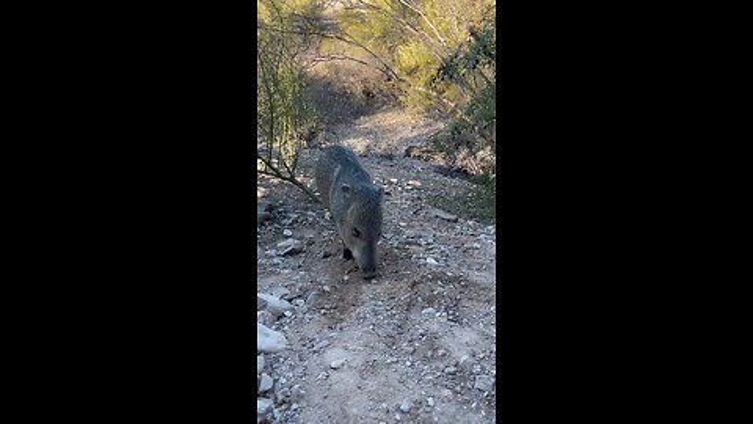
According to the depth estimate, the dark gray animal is 4.59 m from the camera.
